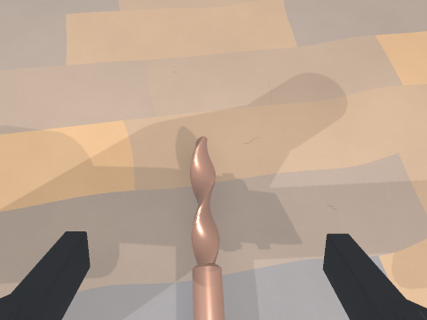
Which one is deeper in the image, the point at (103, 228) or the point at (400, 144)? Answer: the point at (400, 144)
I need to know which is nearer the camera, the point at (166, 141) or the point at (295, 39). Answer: the point at (166, 141)
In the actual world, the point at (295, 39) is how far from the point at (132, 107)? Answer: 10.3 centimetres
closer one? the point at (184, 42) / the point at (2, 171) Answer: the point at (2, 171)
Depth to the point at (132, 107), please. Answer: 17.9 centimetres
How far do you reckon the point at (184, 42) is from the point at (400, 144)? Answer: 12.5 centimetres
